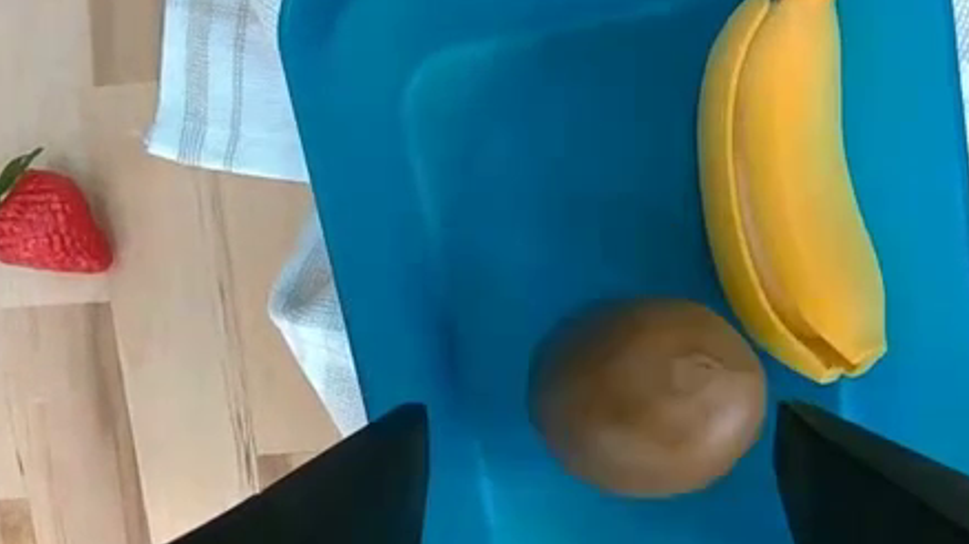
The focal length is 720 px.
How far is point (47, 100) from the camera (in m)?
0.230
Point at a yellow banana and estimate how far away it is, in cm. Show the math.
Position in the image: (795, 175)
Opposite edges: (700, 177), (845, 160)
Apparent span = √((845 − 700)² + (177 − 160)²) = 146 px
True span ≈ 3.5 cm
Distance = focal length × true span ÷ apparent span = 720 × 3.5 ÷ 146 = 17.3 cm
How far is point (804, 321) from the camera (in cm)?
17.0
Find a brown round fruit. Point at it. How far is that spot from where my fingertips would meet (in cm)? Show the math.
Where the fingertips would meet: pixel (611, 432), depth ≈ 10.9 cm
Brown round fruit: pixel (651, 396), depth ≈ 15.0 cm
Ahead = object depth − fingertip depth = 15.0 − 10.9 = 4.1 cm
Right of the fingertips ≈ 1.2 cm
Down from the fingertips ≈ 0.0 cm
Total distance = √(ahead² + right² + down²) = √(4.1² + 1.2² + 0.0²) = 4.3 cm
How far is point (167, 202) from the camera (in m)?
0.231
